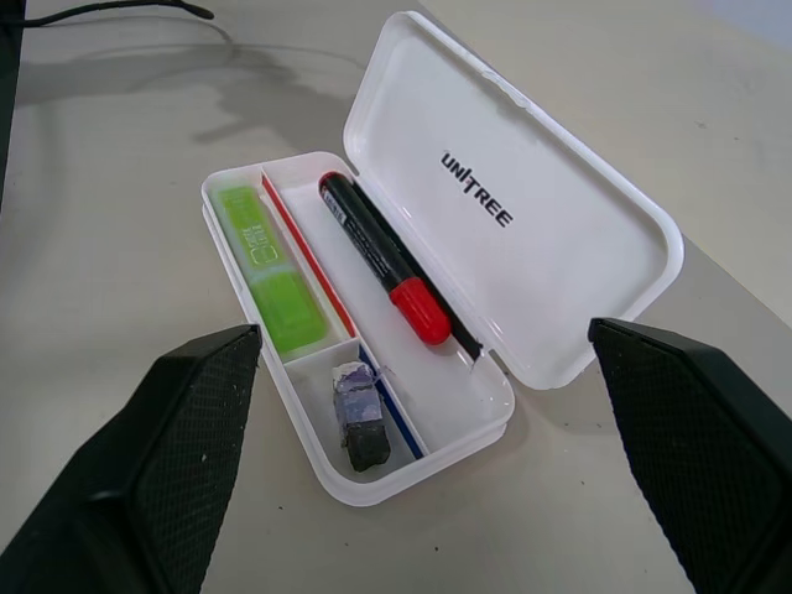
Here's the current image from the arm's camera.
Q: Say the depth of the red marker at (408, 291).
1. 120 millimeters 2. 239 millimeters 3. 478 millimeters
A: 2. 239 millimeters
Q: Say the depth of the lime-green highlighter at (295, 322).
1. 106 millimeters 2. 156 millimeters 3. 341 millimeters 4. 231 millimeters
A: 4. 231 millimeters
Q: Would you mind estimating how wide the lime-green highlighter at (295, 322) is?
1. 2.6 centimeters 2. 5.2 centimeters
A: 1. 2.6 centimeters
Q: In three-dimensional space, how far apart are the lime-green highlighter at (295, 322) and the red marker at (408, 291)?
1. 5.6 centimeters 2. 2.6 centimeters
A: 1. 5.6 centimeters
